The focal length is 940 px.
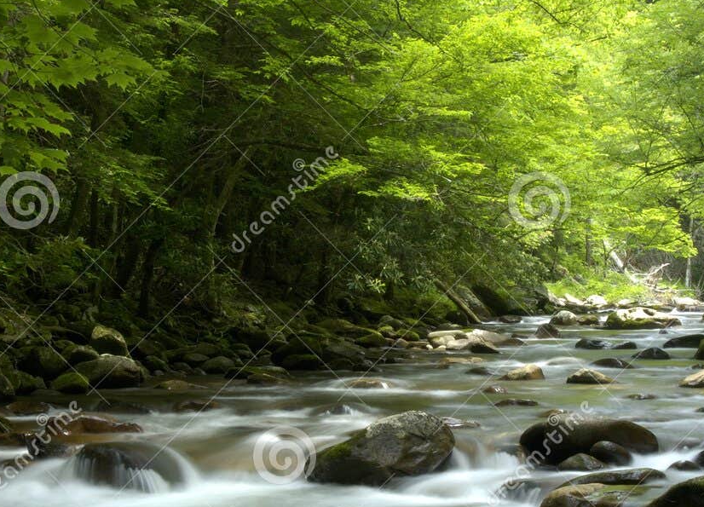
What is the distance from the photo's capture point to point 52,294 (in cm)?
1641

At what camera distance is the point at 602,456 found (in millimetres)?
9188

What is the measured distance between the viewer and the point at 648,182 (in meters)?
17.6

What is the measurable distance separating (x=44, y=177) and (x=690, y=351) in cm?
1372

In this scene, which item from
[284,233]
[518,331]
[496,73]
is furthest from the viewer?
[518,331]

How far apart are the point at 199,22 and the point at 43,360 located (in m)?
5.38

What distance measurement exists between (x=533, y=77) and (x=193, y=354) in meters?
7.34

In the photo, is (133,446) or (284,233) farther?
(284,233)

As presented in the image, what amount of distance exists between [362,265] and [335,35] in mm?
6695

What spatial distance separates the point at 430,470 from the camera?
9186 mm

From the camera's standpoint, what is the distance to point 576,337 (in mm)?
23367

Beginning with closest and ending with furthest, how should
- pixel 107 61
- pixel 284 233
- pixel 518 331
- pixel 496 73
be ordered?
pixel 107 61
pixel 496 73
pixel 284 233
pixel 518 331

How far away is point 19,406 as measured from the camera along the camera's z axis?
39.6 ft

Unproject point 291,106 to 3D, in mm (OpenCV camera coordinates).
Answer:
(-912, -2255, 14879)

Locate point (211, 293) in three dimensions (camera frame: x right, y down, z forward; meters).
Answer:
(-2.64, 0.78, 17.91)

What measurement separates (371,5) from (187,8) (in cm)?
295

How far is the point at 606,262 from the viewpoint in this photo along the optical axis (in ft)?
104

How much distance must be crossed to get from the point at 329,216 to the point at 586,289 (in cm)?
1799

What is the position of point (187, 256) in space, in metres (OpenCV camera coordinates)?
(-2.91, 0.07, 17.01)

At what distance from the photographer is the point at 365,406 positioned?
13206 millimetres

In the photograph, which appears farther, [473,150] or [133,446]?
[473,150]

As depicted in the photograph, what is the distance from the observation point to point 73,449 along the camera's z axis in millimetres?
9903
